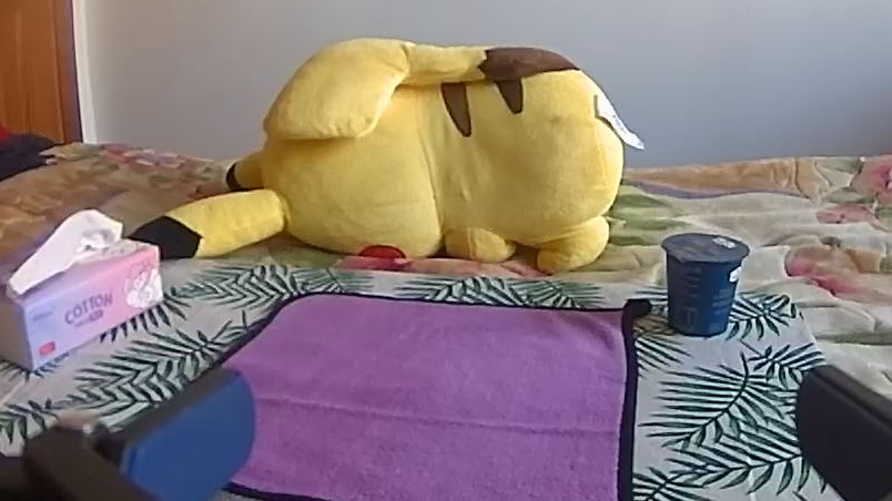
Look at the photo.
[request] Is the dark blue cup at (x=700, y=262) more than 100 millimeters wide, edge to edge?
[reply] No
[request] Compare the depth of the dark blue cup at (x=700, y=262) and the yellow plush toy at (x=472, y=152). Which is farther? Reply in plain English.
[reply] The yellow plush toy, I'd say.
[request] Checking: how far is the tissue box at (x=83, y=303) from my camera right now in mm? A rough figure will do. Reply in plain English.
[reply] Roughly 549 millimeters from the viewpoint.
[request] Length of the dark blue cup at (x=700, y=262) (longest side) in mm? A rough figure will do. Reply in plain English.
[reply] Around 78 millimeters long.
